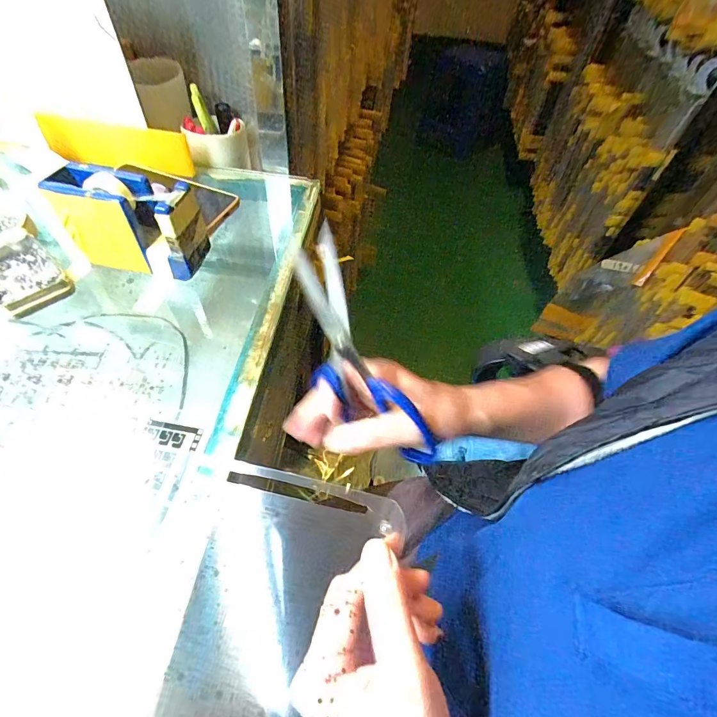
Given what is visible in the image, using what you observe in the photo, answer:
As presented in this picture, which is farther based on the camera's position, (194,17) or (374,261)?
(374,261)

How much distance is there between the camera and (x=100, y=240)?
1.151 ft

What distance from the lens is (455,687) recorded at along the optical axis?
212 millimetres

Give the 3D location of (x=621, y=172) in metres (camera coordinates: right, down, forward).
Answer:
(0.736, -0.520, 1.051)

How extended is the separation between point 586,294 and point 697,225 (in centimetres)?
26.9

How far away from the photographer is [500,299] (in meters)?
1.480

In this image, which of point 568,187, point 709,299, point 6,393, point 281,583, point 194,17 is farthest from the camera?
point 568,187

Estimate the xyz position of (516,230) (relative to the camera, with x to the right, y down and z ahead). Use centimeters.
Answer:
(64.6, -52.5, 153.9)

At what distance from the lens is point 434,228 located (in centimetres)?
201.8

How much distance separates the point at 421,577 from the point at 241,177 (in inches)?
19.82

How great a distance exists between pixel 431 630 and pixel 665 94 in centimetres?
132.5

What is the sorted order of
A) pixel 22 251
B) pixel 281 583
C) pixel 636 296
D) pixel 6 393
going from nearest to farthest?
pixel 281 583 < pixel 6 393 < pixel 22 251 < pixel 636 296

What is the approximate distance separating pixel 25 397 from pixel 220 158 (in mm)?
374

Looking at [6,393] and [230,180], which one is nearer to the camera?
[6,393]

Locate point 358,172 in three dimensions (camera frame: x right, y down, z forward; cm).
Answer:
(0.1, -57.2, 115.7)

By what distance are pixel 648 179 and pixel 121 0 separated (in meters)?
1.143

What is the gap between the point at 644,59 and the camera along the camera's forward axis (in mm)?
1048

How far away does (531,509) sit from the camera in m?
0.229

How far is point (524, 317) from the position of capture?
4.887 ft

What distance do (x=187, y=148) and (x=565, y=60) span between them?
7.020 ft

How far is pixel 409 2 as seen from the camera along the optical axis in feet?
2.257

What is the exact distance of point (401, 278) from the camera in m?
1.596

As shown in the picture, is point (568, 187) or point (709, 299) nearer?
point (709, 299)
